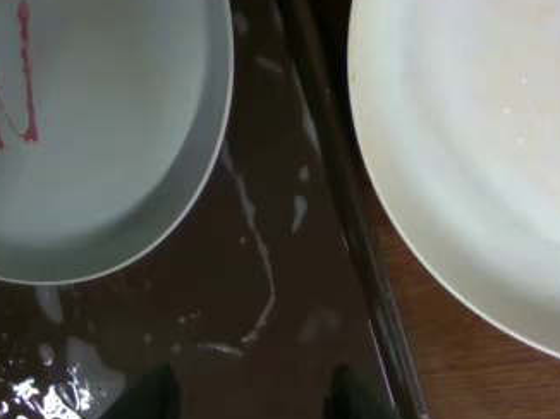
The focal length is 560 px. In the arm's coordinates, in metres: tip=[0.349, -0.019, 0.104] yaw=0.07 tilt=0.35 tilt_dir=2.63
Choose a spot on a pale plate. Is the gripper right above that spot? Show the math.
Pale plate: pixel (33, 162)
Spot straight below the gripper: (340, 215)
Error right in the picture ~ -0.128 m
Error up in the picture ~ 0.011 m
Picture right, in the arm's axes = (cos(yaw), sin(yaw)) = (cos(0.07), sin(0.07)) = (0.998, 0.070)
Picture up, in the arm's axes = (-sin(yaw), cos(yaw)) = (-0.070, 0.998)
Move = error right * picture right + error up * picture up = -0.128 * (0.998, 0.070) + 0.011 * (-0.070, 0.998) = (-0.129, 0.002) m
Target = tip + move = (0.349, -0.019) + (-0.129, 0.002) = (0.220, -0.017) m
Length of the move = sqrt((-0.129)**2 + 0.002**2) = 0.129 m
Lined up (within 0.02 m)? 0.129 >= 0.02, so no
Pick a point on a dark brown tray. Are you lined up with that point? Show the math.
Dark brown tray: pixel (14, 351)
Spot straight below the gripper: (340, 215)
Error right in the picture ~ -0.150 m
Error up in the picture ~ -0.082 m
Picture right, in the arm's axes = (cos(yaw), sin(yaw)) = (cos(0.07), sin(0.07)) = (0.998, 0.070)
Picture up, in the arm's axes = (-sin(yaw), cos(yaw)) = (-0.070, 0.998)
Move = error right * picture right + error up * picture up = -0.150 * (0.998, 0.070) + (-0.082) * (-0.070, 0.998) = (-0.144, -0.092) m
Target = tip + move = (0.349, -0.019) + (-0.144, -0.092) = (0.205, -0.111) m
Length of the move = sqrt((-0.144)**2 + (-0.092)**2) = 0.171 m
Lined up (within 0.02 m)? 0.171 >= 0.02, so no
